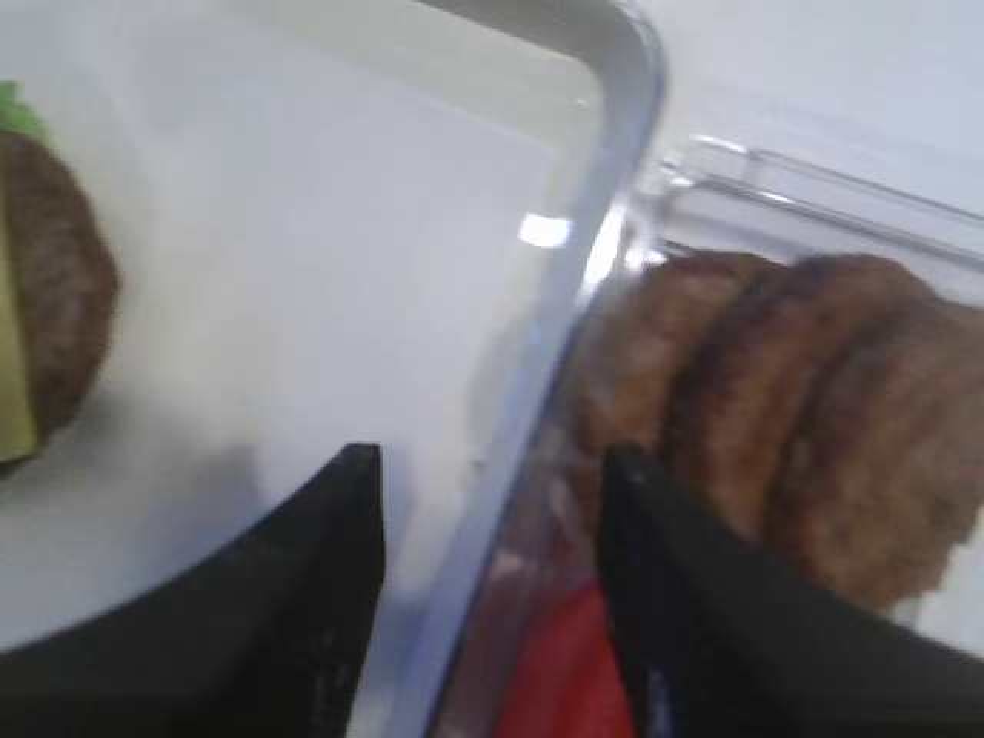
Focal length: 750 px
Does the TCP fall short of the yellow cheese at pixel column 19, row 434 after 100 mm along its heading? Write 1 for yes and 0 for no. 0
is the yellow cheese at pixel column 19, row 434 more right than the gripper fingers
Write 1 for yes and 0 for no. 0
